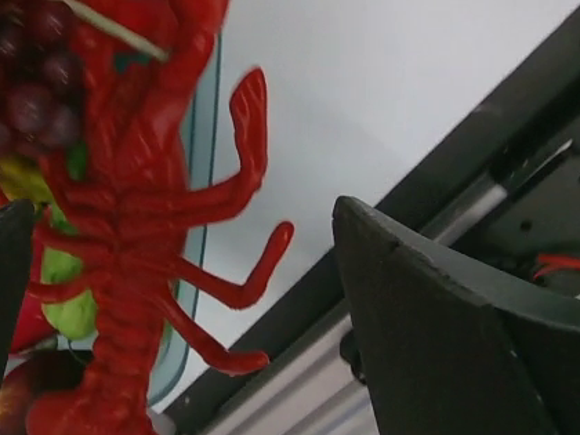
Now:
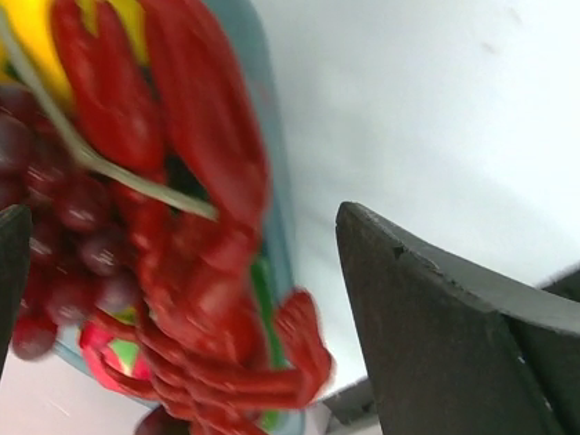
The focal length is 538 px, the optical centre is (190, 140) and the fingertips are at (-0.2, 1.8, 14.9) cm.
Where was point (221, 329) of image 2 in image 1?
[163, 154]
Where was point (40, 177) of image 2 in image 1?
out of view
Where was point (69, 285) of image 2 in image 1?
[31, 87]
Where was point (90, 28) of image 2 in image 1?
out of view
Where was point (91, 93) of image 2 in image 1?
out of view
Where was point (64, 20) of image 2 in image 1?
out of view
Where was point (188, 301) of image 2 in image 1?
[141, 119]
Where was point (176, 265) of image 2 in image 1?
[119, 106]
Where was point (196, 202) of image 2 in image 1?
[148, 46]
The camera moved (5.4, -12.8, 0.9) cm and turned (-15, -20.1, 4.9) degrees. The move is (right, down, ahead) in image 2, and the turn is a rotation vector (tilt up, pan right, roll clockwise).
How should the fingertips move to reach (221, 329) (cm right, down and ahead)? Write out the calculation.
In image 1: (163, 154)
Lens distortion: small
With the camera's turn undone = (163, 154) rotated by (15, 20.1, -4.9) degrees = (355, 1)
Shift in y = 1 − 329 = -328 px
Pixels from centre = 1 − 140 = -139 px
Depth = (focal length × move down − pixels from centre × move ahead) / shift = (538 × (-12.8) − (-139) × 0.9) / (-328) = (-6886.4 − (-125.1)) / (-328) = -6761.3 / (-328) = 20.6 cm
Right of the camera = (x − centre x) × depth / focal length = (221 − 190) × 20.6 / 538 = 1.2 cm
Down from the camera = (y − centre y) × depth / focal length = (329 − 140) × 20.6 / 538 = 7.2 cm
From the fingertips = (right, down, depth) − fingertips = (1.2, 7.2, 20.6) − (-0.2, 1.8, 14.9) = (1.4, 5.4, 5.7) cm
Would the fingertips close on that exact spot? no
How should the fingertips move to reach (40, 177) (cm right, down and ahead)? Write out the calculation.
In image 1: out of view, so can't triangulate
Estimated depth ≈ 19.1 cm
Right of the camera = (x − centre x) × depth / focal length = (40 − 190) × 19.1 / 538 = -5.3 cm
Down from the camera = (y − centre y) × depth / focal length = (177 − 140) × 19.1 / 538 = 1.3 cm
From the fingertips = (right, down, depth) − fingertips = (-5.3, 1.3, 19.1) − (-0.2, 1.8, 14.9) = (-5.1, -0.5, 4.2) cm
Would the fingertips close on that exact spot? no
